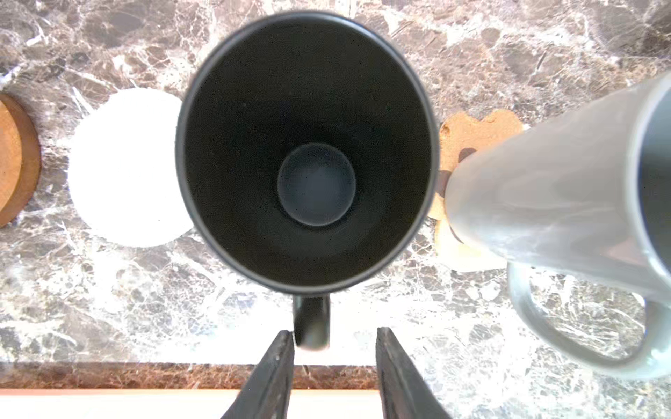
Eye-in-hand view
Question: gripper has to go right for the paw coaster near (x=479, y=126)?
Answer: yes

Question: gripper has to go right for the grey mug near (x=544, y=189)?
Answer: yes

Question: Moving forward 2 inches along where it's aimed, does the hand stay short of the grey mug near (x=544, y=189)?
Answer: no

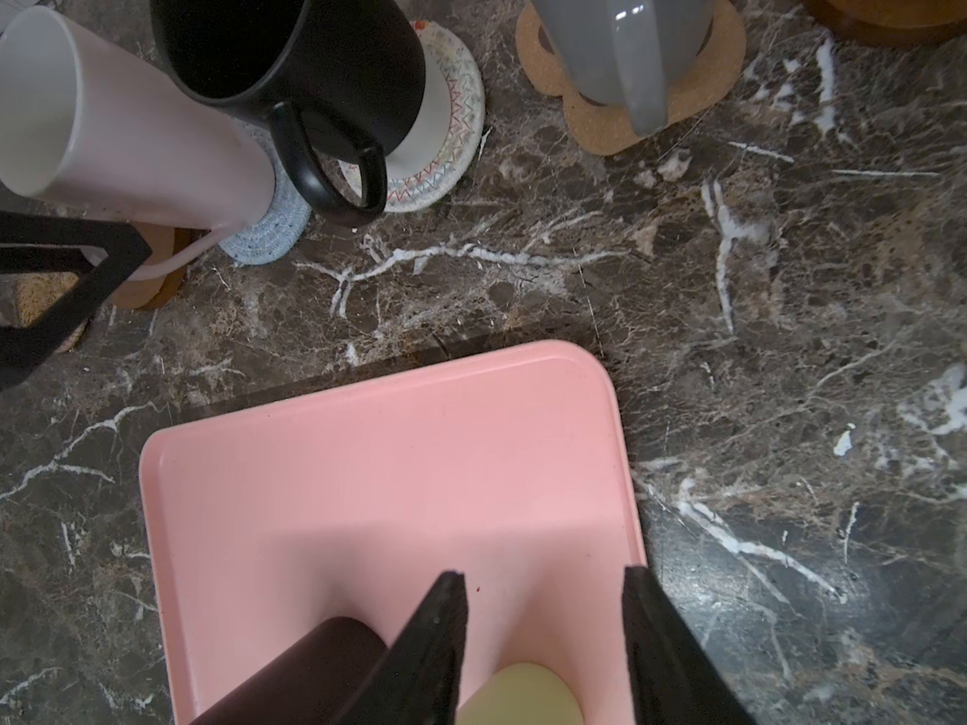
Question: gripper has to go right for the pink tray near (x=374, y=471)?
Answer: no

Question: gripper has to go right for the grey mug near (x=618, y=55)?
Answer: yes

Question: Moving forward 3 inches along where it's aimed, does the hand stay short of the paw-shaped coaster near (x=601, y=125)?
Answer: yes

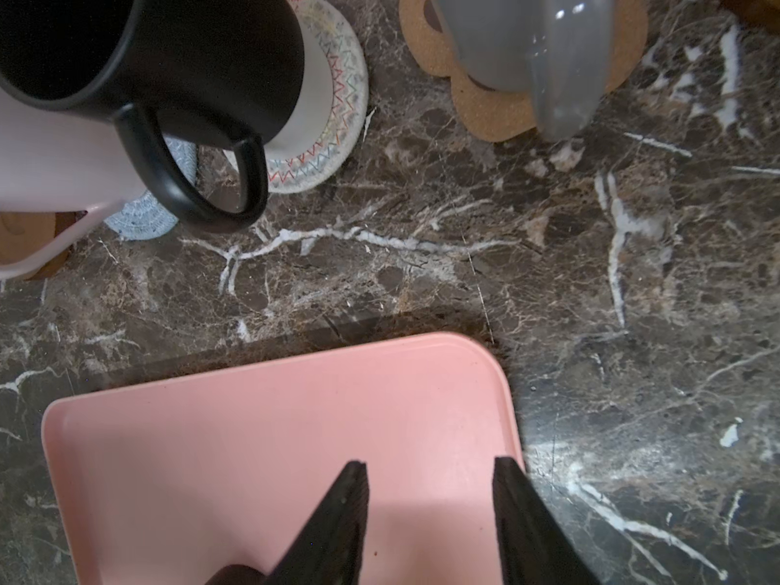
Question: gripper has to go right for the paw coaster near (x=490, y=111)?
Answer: yes

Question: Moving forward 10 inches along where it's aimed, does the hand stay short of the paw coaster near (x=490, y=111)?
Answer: no

